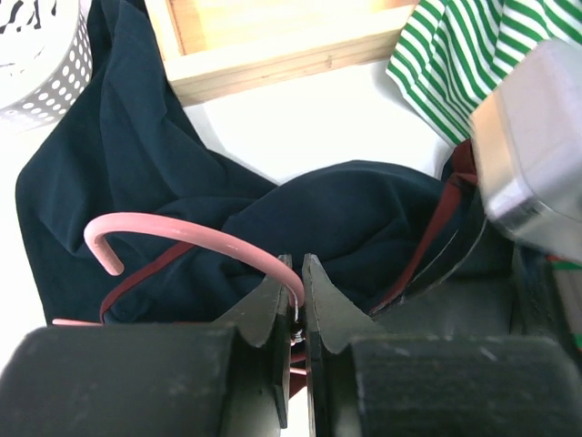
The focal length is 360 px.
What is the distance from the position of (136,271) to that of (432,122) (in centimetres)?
27.9

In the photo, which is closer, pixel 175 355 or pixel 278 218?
pixel 175 355

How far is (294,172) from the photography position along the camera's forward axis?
31.0 cm

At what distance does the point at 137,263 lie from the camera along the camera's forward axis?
253 mm

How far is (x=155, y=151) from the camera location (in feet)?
0.826

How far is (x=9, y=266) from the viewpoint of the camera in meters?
0.281

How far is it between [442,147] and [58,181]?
1.052 feet

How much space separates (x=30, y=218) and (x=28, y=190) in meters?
0.022

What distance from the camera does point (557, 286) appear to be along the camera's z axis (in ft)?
0.333

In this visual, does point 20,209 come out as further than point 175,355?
Yes

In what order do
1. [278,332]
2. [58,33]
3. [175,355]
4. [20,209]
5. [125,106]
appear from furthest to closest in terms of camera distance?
[20,209] > [125,106] > [58,33] > [278,332] > [175,355]

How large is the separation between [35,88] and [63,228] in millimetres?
98

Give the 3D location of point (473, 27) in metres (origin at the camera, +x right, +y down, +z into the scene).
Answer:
(0.137, -0.147, 0.270)

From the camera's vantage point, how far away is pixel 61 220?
0.855ft

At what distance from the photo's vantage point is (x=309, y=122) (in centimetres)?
31.5

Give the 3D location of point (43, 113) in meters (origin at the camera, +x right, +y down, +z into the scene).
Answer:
(-0.187, -0.078, 0.261)

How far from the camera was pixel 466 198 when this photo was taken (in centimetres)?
23.4

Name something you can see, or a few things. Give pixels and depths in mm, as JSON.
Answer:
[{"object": "table", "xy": [309, 119], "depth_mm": 315}]
